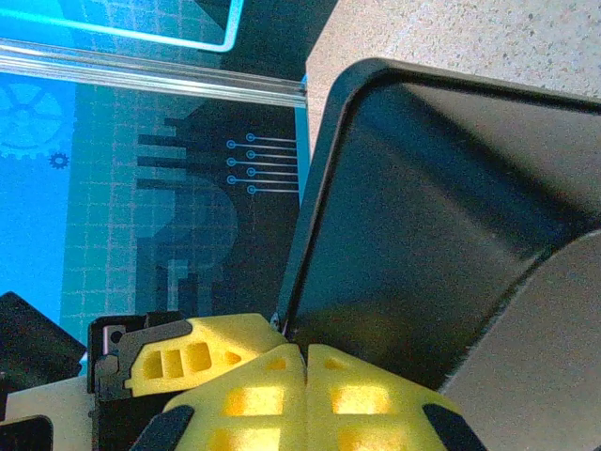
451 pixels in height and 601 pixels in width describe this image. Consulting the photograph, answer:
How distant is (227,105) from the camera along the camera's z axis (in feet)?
2.441

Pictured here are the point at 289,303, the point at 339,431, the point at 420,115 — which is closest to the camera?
the point at 339,431

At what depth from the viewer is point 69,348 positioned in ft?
0.734

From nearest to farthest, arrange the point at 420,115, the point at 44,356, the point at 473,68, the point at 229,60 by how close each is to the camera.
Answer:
the point at 420,115, the point at 44,356, the point at 473,68, the point at 229,60

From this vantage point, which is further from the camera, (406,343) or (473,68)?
(473,68)

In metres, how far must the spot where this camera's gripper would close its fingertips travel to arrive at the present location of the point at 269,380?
0.022

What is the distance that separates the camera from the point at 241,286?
26.79 inches

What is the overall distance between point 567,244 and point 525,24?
10.20 inches

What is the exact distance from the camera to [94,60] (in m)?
0.648

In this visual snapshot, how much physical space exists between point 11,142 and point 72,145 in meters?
0.090

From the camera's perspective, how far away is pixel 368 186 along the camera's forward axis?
10.5cm

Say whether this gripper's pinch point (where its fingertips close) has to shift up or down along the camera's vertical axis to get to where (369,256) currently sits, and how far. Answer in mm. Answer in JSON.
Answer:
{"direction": "up", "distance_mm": 27}

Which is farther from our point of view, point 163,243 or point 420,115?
point 163,243

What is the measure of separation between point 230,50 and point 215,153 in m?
0.189

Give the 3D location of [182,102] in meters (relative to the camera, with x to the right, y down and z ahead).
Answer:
(-0.233, -0.247, 0.716)

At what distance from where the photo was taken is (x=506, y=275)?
0.225 ft

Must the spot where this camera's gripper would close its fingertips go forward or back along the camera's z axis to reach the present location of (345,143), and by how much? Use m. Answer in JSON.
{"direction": "forward", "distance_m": 0.021}

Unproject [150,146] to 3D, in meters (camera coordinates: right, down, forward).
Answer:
(-0.281, -0.155, 0.681)

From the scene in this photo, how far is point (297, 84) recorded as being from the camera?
76.6 centimetres

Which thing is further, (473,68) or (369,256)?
(473,68)

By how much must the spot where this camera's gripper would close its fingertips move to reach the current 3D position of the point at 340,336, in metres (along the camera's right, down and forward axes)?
(0.012, 0.002, 0.031)

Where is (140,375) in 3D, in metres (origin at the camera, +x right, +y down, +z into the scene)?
(-0.065, 0.059, 0.147)

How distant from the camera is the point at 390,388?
0.070m

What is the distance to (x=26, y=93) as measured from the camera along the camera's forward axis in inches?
24.95

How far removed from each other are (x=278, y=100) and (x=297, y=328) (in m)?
0.685

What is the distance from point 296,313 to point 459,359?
0.276 feet
